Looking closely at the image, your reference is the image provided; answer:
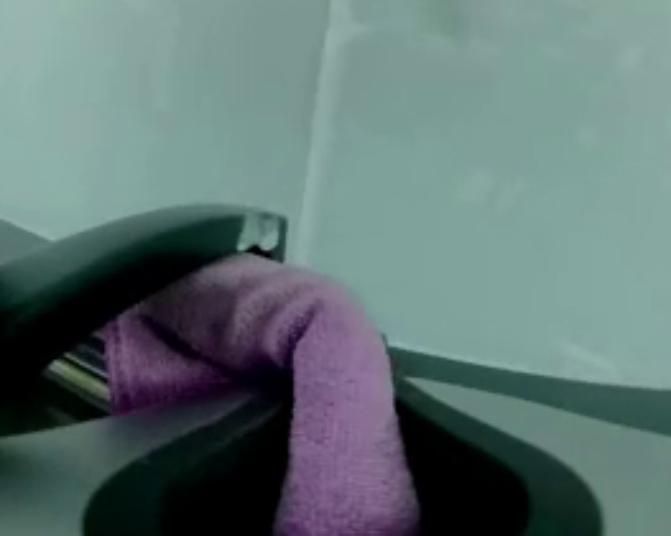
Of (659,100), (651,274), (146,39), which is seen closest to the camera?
(659,100)

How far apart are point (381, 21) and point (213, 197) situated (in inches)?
4.83

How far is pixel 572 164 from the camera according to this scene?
153mm

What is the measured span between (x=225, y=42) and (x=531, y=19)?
153mm

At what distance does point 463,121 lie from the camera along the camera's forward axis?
0.523 ft

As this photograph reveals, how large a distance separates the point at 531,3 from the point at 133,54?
21.4cm

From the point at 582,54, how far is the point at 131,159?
0.243 metres

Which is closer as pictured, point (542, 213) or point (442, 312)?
point (542, 213)

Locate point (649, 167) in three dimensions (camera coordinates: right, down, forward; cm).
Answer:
(14.8, -4.2, 14.4)

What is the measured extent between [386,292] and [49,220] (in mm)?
221

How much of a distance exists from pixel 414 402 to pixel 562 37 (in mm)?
167

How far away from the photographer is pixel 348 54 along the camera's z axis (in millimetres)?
162

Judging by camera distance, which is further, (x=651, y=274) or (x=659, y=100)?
(x=651, y=274)

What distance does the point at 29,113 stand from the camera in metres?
0.212

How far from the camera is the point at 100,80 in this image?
194mm

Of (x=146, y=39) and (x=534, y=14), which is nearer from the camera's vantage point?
(x=534, y=14)

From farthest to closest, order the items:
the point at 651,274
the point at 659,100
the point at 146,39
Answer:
the point at 146,39 > the point at 651,274 > the point at 659,100

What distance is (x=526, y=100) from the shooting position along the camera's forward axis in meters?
0.150

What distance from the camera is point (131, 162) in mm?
201

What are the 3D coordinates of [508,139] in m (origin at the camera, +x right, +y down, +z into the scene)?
(0.079, -0.057, 0.157)

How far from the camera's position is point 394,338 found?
19.4 cm

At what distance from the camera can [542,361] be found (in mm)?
180

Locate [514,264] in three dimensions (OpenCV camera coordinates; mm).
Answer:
(83, 0, 171)
